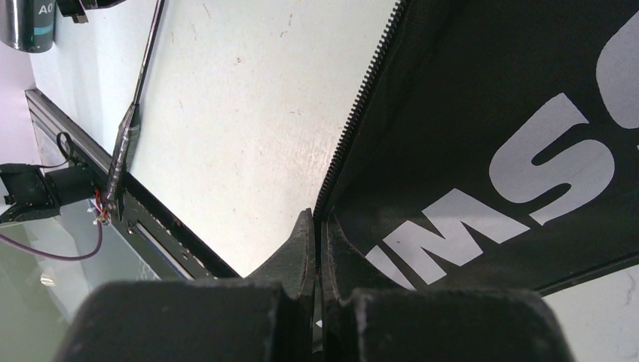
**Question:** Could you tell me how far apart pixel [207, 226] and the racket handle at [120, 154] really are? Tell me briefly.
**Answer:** Straight-line distance, pixel [207, 226] to the racket handle at [120, 154]: 188mm.

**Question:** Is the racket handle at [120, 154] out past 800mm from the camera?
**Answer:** No.

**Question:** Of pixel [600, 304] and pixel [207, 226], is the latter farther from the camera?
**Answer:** Yes.

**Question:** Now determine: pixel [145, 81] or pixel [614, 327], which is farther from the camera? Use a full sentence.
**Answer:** Between pixel [145, 81] and pixel [614, 327], the more distant from the lens is pixel [145, 81].

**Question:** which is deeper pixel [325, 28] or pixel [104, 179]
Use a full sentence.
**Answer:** Of pixel [325, 28] and pixel [104, 179], the camera is farther from pixel [104, 179].

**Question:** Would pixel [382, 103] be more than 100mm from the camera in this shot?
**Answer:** Yes.

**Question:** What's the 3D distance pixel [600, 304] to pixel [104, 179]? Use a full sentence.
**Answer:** Going straight from pixel [600, 304] to pixel [104, 179] covers 653mm.

